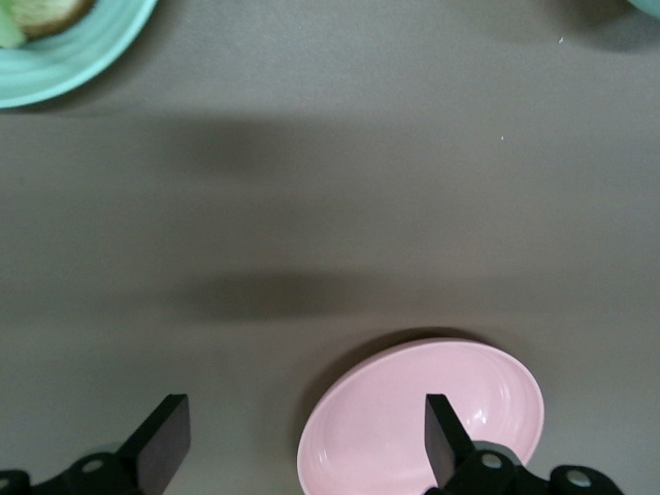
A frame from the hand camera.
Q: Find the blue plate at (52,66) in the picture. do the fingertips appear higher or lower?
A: The fingertips are lower in the picture.
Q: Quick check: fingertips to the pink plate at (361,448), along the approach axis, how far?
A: Still 15.3 centimeters.
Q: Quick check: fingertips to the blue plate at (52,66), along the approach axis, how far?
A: Still 3.6 centimeters.
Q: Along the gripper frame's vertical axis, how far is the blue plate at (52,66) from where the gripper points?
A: It's 14.7 centimeters up.
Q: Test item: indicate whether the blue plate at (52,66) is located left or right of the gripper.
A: Left, as far as I can tell.
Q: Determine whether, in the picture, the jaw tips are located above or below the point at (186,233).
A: The jaw tips appear below the point at (186,233) in the picture.
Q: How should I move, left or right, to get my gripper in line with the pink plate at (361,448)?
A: Right, as far as I can tell.
